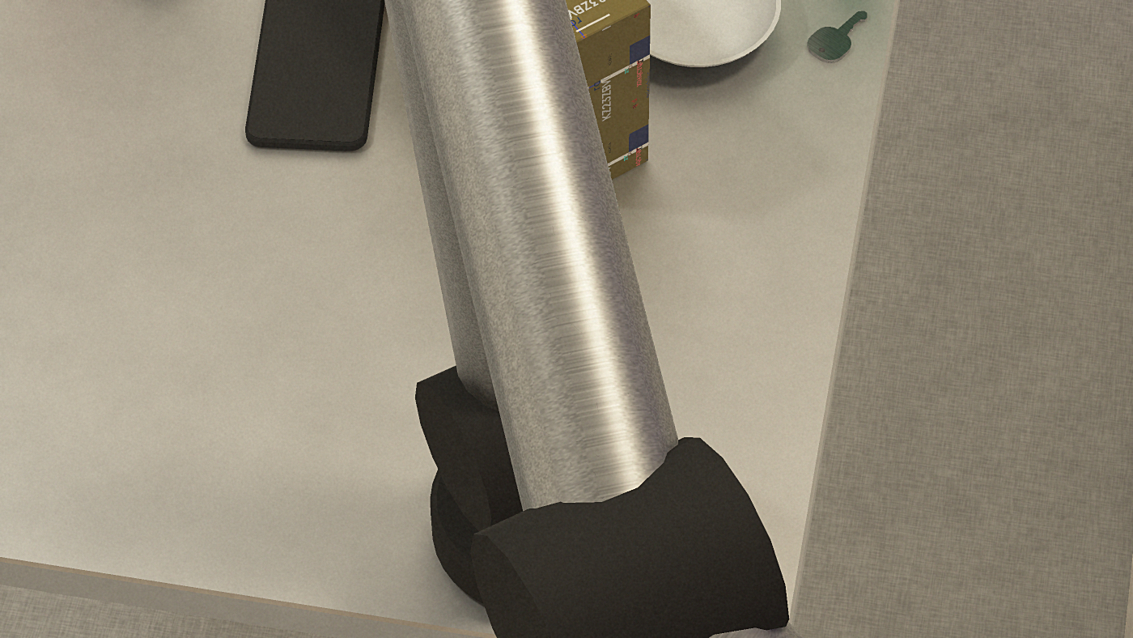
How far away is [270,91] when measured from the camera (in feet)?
6.836

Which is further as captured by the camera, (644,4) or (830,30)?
(830,30)

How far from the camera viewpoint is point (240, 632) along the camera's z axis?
2884 mm

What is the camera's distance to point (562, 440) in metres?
1.331

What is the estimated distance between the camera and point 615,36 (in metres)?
1.942

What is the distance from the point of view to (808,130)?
207.1 centimetres

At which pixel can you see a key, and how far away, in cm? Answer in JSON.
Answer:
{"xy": [834, 40], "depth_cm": 211.1}

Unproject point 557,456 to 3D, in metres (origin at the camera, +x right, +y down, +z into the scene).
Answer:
(-0.004, 0.055, 1.331)

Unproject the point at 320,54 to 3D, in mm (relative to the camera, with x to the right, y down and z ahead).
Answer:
(-156, -167, 2101)

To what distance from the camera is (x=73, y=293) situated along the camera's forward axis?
2.002m

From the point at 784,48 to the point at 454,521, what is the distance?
0.429 meters

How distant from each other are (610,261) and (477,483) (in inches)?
16.87

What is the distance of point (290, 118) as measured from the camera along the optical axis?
6.792 feet

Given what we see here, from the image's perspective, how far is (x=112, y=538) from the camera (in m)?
1.899

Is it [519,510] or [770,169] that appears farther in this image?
[770,169]

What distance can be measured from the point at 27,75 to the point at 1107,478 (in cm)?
123.2

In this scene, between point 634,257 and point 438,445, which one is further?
point 634,257

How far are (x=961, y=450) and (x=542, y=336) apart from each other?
1688mm
